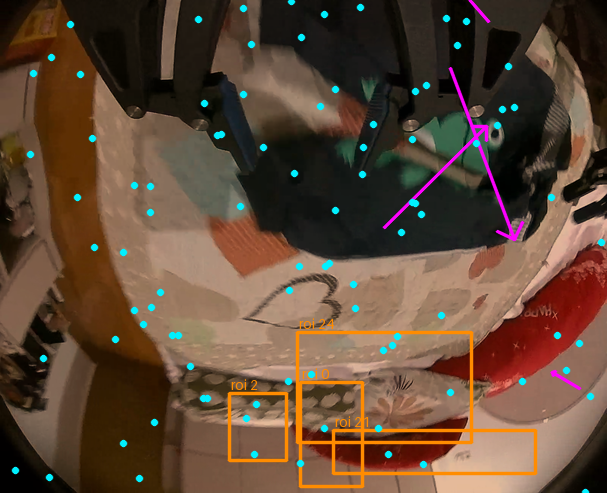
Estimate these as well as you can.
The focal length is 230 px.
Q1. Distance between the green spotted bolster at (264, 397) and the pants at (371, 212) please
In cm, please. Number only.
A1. 43.5

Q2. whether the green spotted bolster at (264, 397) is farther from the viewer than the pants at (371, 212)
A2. yes

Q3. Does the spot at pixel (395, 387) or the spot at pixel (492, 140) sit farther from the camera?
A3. spot at pixel (395, 387)

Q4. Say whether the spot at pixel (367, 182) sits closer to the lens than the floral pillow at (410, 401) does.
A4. yes

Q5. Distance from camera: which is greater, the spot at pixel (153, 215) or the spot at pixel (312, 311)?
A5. spot at pixel (312, 311)

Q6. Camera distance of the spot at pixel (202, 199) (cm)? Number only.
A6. 19.0

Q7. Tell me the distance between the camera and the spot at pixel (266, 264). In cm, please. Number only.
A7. 24.0

